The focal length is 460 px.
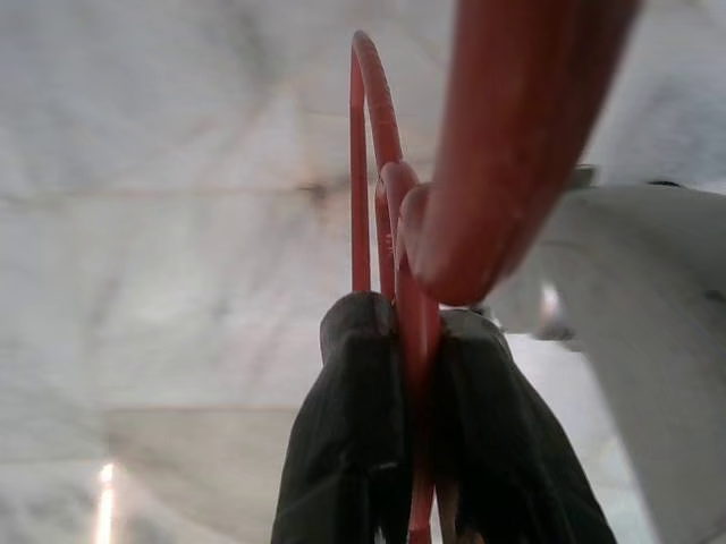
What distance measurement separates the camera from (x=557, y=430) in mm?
65

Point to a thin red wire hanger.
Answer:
(393, 227)

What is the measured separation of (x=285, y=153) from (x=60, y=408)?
0.62 metres

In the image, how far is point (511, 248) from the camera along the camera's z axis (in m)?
0.08

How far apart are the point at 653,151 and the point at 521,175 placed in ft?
2.07

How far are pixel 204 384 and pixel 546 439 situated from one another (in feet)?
2.46

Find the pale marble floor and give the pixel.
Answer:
(170, 170)

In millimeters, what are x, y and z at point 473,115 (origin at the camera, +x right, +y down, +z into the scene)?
(17, -25, 74)

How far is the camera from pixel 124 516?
2.739ft

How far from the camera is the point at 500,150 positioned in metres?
0.07

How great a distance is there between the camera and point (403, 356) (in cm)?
7.4

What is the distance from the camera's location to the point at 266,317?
0.69m

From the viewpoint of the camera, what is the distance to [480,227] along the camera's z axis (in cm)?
7.9

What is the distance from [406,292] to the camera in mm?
77

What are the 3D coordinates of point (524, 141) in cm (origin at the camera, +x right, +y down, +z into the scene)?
(2.5, -2.0, 7.2)

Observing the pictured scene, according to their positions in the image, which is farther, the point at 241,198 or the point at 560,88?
the point at 241,198

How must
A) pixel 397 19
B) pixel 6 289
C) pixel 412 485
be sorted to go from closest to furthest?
1. pixel 412 485
2. pixel 397 19
3. pixel 6 289

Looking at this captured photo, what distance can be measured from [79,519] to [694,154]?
1160mm

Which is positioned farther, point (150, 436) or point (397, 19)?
point (150, 436)
